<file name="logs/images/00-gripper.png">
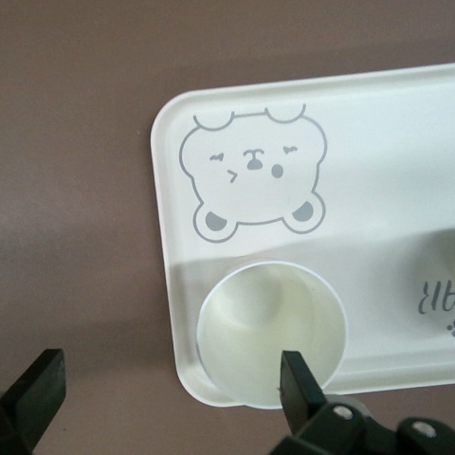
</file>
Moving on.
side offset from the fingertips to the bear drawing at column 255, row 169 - 2 inches to the right
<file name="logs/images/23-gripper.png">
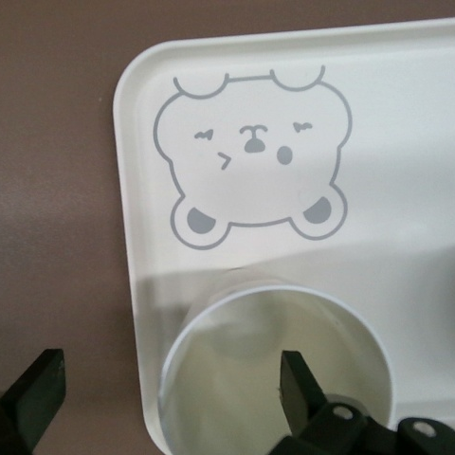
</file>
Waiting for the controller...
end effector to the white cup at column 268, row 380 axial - 1 inch
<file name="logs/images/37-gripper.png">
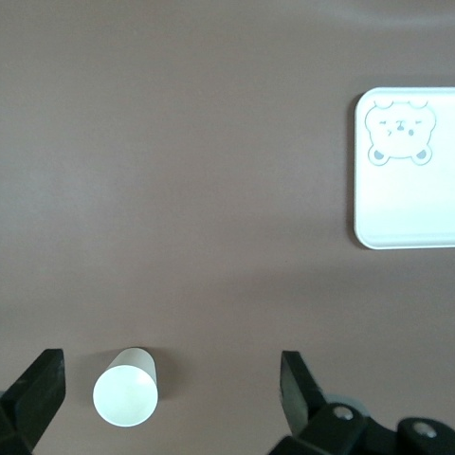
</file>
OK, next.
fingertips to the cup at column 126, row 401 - 12 inches
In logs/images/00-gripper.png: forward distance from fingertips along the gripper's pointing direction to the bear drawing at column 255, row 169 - 4 inches
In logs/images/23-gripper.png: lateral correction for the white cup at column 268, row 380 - 2 inches to the right
